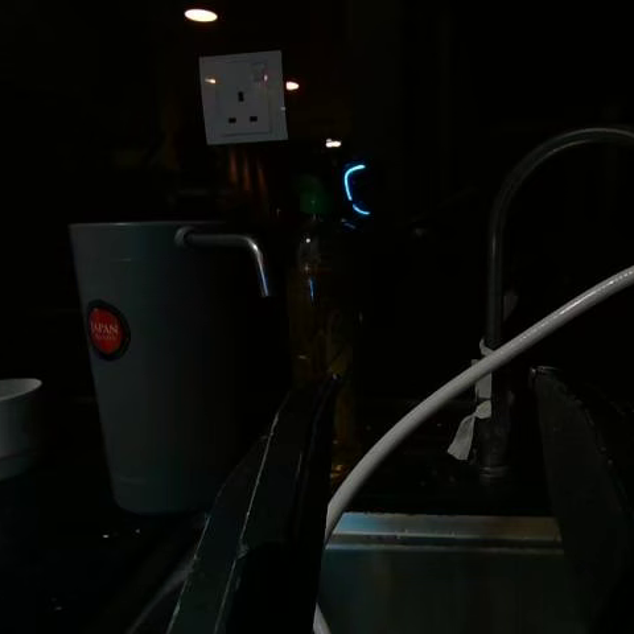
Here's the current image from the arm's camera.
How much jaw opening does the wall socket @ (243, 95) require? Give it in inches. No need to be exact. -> Around 3 in across.
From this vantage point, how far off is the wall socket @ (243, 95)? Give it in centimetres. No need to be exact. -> Close to 52 cm.
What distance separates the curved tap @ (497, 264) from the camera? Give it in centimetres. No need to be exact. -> It's about 46 cm away.
